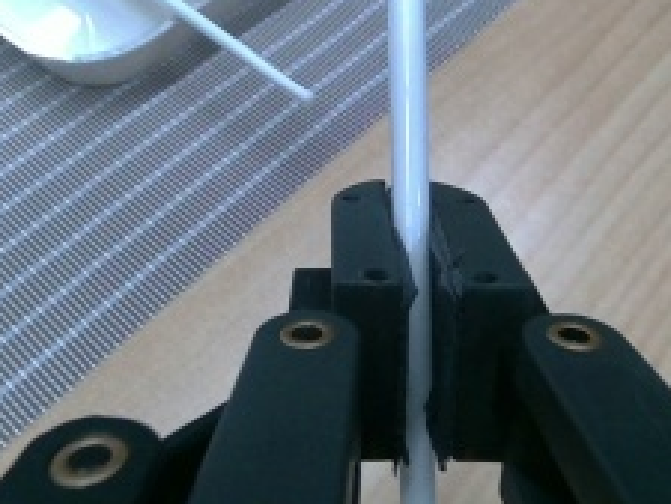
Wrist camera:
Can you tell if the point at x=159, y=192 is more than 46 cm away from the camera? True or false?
False
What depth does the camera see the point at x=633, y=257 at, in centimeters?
18.6 cm
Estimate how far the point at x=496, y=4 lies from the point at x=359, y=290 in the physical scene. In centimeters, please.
20.1 cm
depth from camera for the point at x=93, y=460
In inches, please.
2.5 in
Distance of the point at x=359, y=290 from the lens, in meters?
0.081 m
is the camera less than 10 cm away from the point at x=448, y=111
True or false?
False
